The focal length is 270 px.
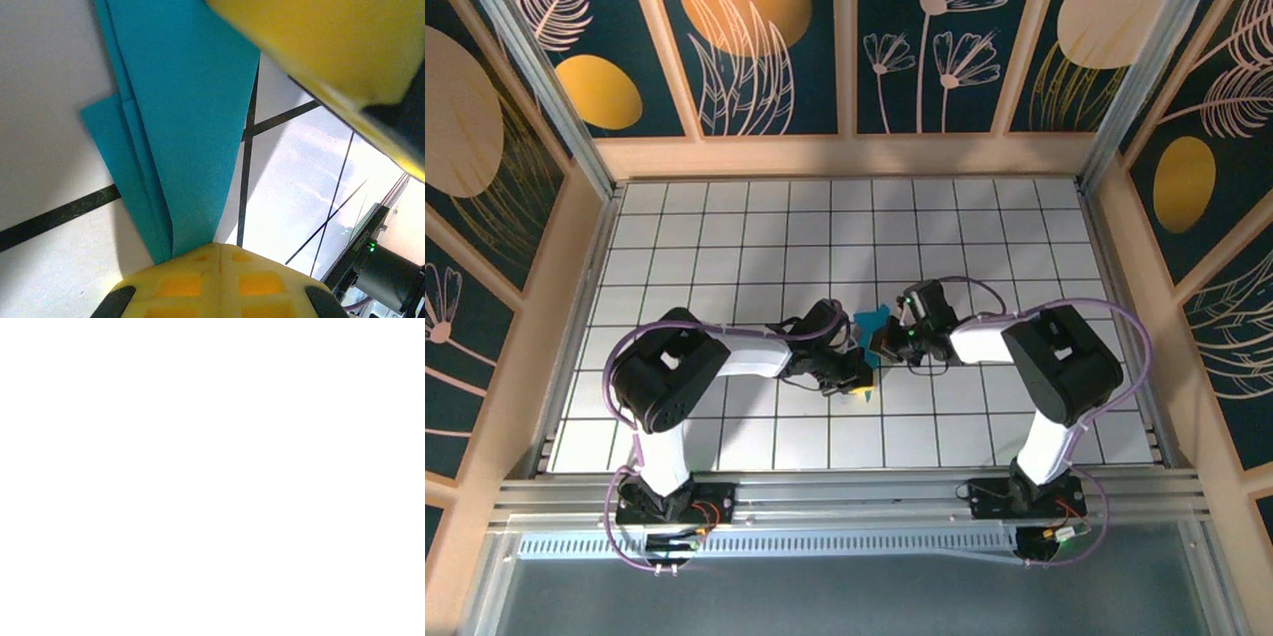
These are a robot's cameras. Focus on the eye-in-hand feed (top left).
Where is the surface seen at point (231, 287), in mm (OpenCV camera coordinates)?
(5, 30, 64)

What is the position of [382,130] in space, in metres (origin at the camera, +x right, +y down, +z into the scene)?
(0.022, -0.004, 0.035)

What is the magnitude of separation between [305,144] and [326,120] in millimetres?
18

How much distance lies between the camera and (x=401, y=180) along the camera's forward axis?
454 mm

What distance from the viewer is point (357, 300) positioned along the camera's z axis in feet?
1.176

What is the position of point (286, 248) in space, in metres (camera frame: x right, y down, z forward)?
(0.042, 0.051, 0.152)

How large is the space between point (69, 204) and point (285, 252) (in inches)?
5.15

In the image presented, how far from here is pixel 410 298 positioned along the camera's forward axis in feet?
0.967

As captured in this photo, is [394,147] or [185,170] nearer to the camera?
[394,147]

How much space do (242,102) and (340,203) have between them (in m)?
0.166

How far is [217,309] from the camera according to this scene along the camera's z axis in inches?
2.22

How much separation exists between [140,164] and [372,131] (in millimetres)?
43

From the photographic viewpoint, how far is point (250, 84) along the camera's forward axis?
7.0 cm

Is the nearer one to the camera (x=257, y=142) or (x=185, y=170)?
(x=185, y=170)

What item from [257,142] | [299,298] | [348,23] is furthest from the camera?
[257,142]

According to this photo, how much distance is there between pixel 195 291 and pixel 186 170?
0.106 feet

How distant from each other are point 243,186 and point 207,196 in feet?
0.068

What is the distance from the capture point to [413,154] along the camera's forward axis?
3.6 cm

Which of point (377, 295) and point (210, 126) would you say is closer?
point (210, 126)

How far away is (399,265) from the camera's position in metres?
0.314

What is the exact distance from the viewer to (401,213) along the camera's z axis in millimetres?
599

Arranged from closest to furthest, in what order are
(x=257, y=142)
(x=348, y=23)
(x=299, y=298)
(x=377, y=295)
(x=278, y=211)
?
1. (x=348, y=23)
2. (x=299, y=298)
3. (x=257, y=142)
4. (x=278, y=211)
5. (x=377, y=295)

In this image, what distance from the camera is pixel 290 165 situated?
0.372ft
